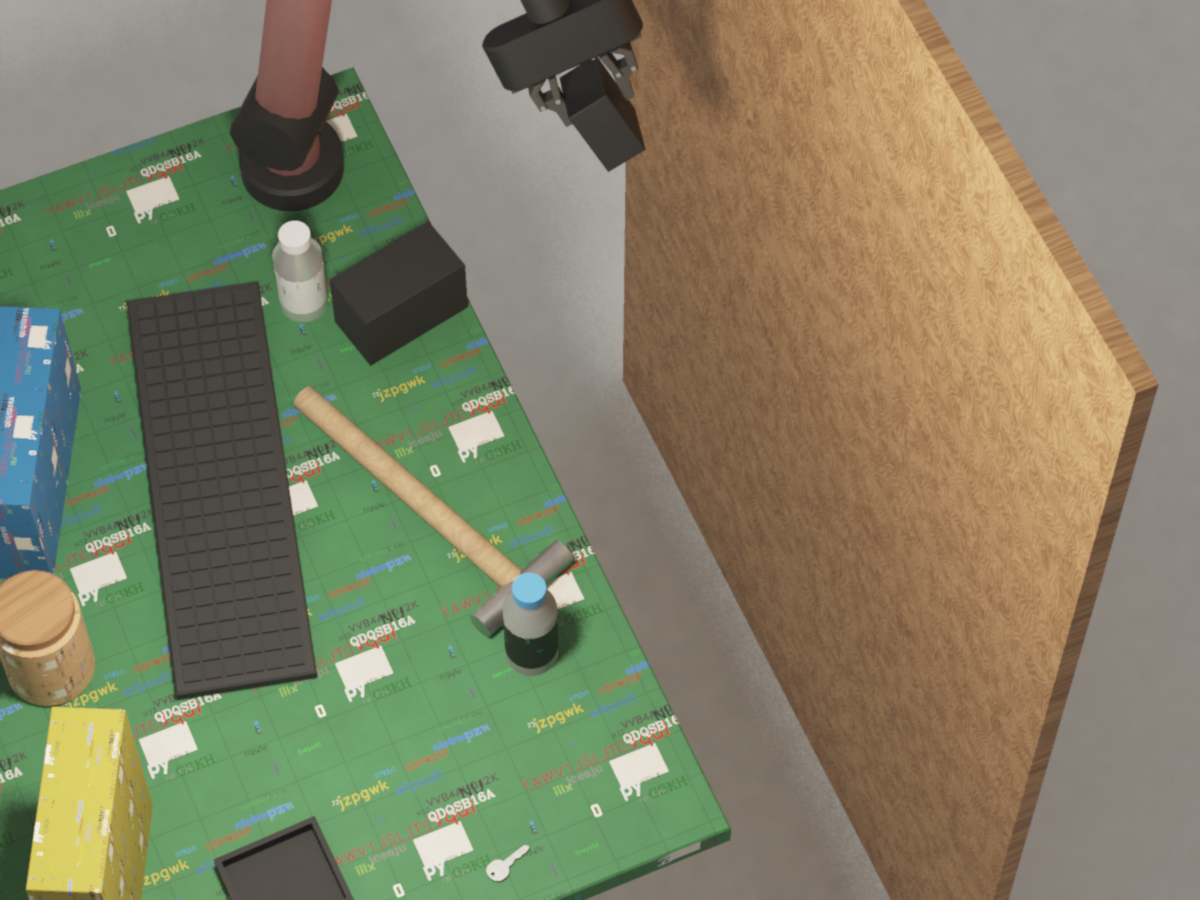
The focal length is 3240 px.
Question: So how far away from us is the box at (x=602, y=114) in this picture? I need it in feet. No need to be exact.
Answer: 10

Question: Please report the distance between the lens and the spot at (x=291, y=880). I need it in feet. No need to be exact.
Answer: 9

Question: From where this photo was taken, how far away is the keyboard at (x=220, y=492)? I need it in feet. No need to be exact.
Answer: 10

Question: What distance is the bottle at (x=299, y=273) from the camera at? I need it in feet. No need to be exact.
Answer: 10

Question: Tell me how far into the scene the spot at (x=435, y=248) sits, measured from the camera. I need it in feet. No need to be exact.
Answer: 10

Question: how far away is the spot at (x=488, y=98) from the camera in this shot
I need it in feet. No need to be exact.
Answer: 14

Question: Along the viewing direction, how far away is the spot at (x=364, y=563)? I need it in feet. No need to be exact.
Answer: 10

